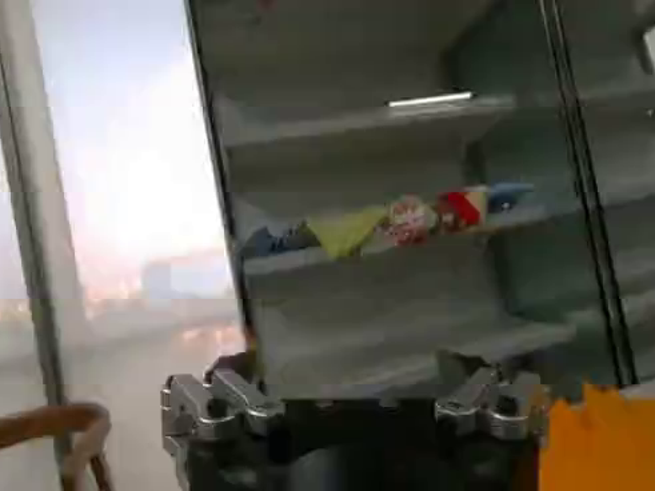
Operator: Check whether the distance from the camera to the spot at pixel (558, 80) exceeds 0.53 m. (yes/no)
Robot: yes
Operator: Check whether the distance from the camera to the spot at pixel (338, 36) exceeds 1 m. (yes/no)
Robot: yes
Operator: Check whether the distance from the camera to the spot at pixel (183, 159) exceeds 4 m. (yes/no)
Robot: no
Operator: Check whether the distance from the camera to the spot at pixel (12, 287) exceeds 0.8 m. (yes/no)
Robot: yes
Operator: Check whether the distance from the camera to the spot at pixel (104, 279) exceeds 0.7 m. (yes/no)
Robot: yes
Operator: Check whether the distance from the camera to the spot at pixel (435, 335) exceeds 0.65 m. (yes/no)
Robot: yes
